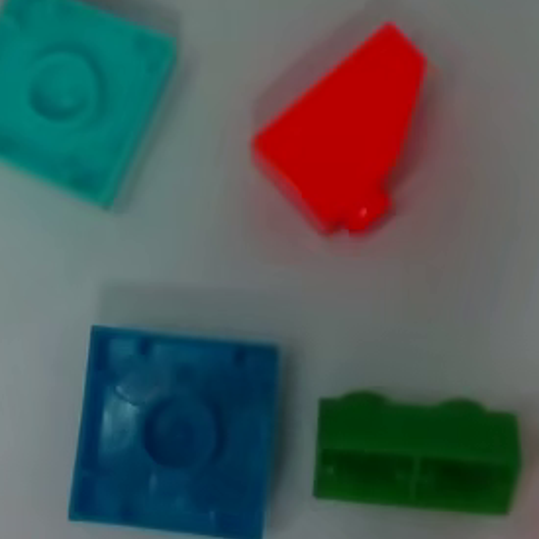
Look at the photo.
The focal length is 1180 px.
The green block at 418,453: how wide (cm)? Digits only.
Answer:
1.6
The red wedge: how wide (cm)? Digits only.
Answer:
2.0
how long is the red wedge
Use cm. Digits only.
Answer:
3.1
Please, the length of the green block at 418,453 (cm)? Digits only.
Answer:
3.1
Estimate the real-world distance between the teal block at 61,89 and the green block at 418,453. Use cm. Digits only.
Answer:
8.5
